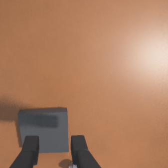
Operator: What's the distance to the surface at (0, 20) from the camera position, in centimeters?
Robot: 10.8 centimetres
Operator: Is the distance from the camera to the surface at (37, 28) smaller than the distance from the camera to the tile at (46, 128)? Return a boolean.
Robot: true
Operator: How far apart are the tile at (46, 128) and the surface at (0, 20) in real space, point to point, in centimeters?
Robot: 10.5 centimetres
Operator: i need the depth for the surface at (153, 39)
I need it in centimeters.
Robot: 13.7 centimetres
